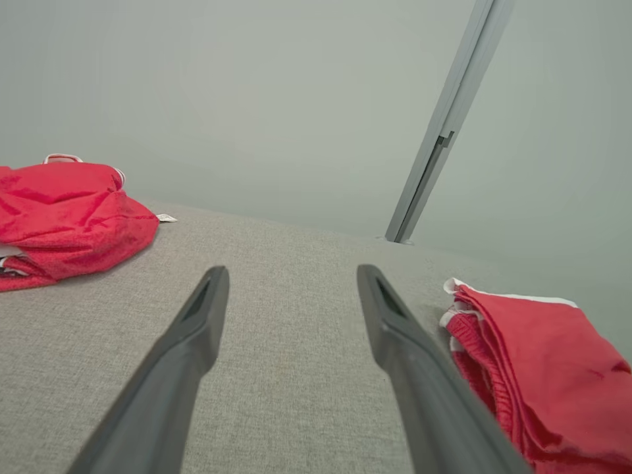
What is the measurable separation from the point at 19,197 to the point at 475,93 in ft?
2.426

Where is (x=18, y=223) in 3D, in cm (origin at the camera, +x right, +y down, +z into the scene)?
(-22.9, -1.1, 23.3)

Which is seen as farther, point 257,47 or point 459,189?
point 459,189

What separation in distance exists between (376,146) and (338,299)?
0.470m

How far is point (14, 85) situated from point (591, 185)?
124.3cm

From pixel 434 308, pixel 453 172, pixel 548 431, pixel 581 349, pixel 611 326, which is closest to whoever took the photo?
pixel 548 431

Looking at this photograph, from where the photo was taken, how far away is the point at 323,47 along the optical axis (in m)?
0.605

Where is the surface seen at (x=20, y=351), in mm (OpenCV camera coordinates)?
(-191, 74, 191)

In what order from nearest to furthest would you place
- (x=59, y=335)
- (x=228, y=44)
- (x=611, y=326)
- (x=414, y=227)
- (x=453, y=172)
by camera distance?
(x=59, y=335)
(x=611, y=326)
(x=228, y=44)
(x=453, y=172)
(x=414, y=227)

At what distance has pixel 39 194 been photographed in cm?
27.2

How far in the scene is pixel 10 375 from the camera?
17.7 centimetres

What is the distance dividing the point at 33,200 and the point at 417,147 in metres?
0.650

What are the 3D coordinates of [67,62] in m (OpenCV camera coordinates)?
(-0.466, -0.330, 0.584)

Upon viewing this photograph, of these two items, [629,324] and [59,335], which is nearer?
[59,335]

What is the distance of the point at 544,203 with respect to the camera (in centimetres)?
77.9

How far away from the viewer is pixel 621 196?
0.773 m

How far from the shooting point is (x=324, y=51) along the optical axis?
23.89 inches

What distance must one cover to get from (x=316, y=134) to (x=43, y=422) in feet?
2.036

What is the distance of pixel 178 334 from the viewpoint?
73 millimetres

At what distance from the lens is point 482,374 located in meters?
0.244

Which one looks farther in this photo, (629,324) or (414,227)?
(414,227)

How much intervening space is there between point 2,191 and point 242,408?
0.269 meters

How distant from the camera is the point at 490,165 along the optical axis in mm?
733
